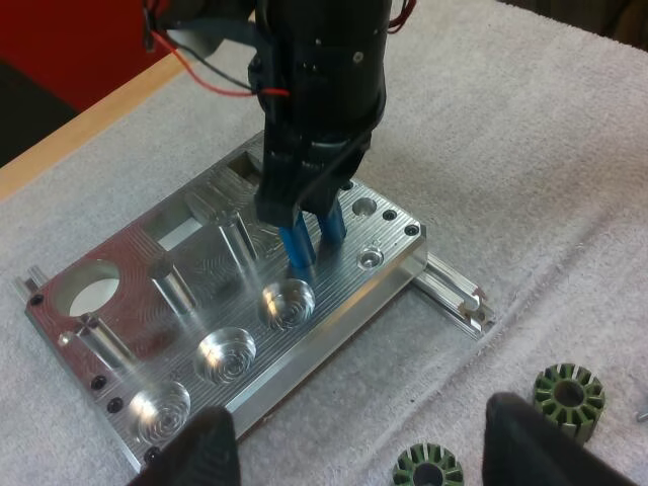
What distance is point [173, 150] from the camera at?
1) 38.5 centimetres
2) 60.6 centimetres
2)

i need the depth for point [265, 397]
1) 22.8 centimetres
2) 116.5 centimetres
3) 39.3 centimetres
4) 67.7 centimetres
3)

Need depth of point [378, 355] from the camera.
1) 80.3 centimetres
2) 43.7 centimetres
2)

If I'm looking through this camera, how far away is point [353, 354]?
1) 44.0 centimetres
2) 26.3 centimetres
1)

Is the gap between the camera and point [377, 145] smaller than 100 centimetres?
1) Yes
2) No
1)

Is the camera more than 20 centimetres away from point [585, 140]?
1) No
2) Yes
2)

